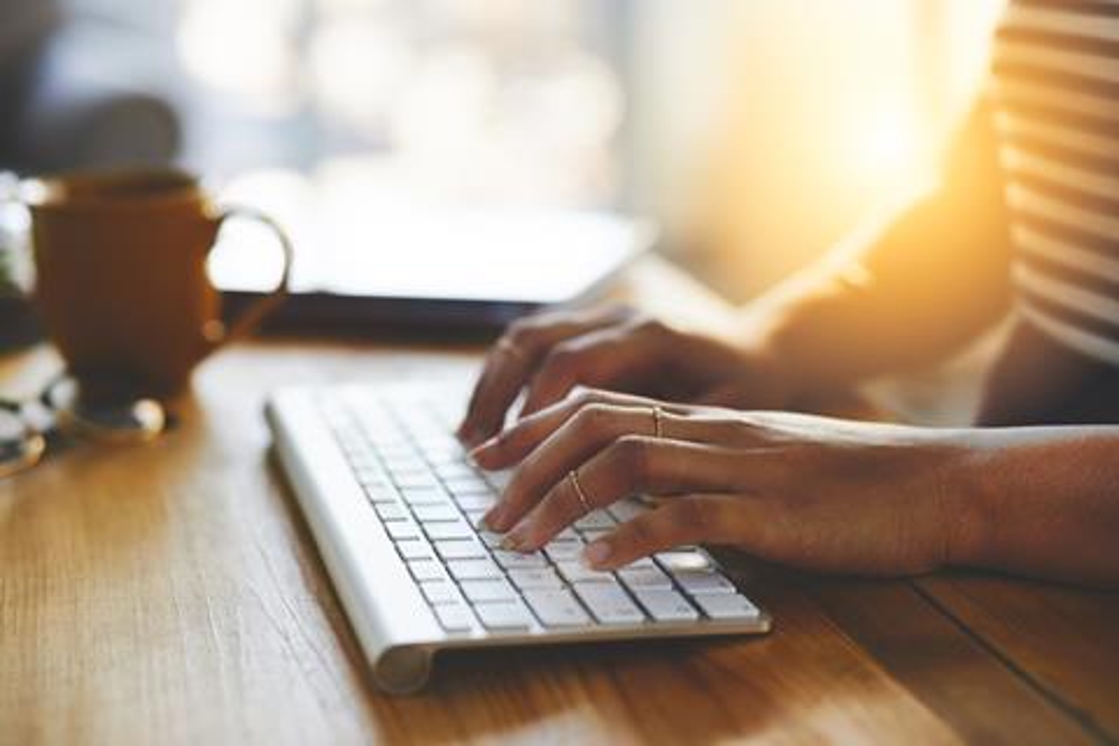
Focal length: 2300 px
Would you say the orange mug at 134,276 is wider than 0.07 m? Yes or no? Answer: yes
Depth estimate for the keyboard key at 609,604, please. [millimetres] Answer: 810 mm from the camera.
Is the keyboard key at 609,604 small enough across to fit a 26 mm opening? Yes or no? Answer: yes
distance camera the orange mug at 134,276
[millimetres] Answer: Depth: 1057 mm.
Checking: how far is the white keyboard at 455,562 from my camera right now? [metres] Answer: Looks like 0.836 m.
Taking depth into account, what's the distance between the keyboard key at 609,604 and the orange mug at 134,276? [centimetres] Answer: It comes to 35.0 cm.
